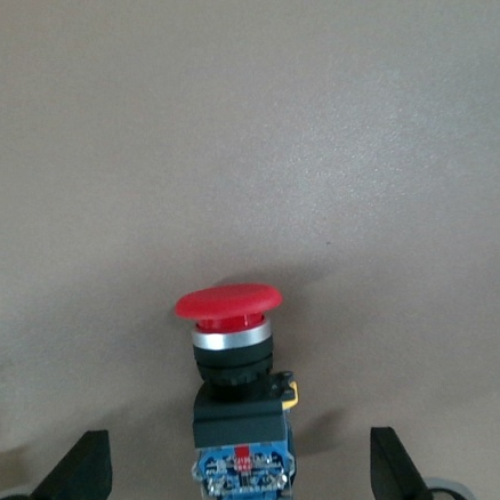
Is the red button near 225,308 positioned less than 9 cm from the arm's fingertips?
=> Yep
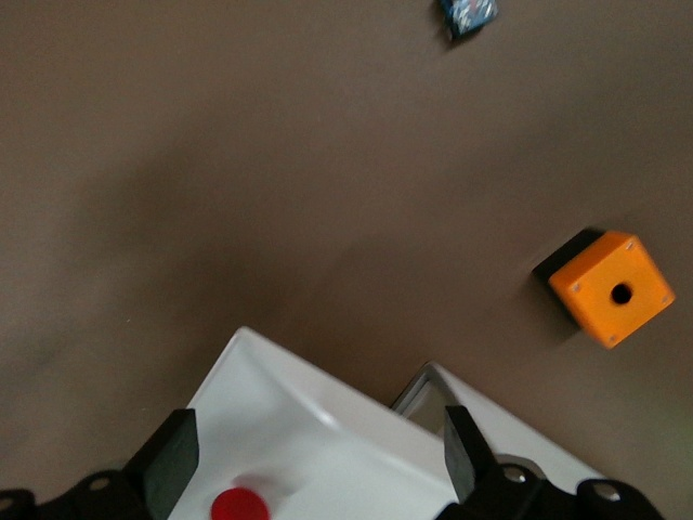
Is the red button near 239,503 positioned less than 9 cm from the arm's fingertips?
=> Nope
